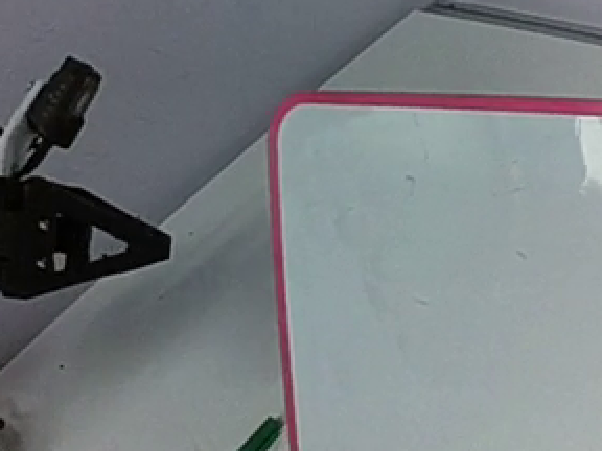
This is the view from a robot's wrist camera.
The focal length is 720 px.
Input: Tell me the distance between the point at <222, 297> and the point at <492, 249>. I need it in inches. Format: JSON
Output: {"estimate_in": 16.8}
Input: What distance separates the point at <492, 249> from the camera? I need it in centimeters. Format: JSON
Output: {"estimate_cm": 27.0}
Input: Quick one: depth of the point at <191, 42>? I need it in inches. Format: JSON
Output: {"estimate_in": 30.4}
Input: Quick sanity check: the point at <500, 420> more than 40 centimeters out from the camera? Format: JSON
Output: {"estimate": false}
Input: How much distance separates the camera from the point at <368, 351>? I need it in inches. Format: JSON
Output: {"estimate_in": 12.9}
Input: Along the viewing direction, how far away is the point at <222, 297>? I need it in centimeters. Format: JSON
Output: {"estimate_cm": 66.6}
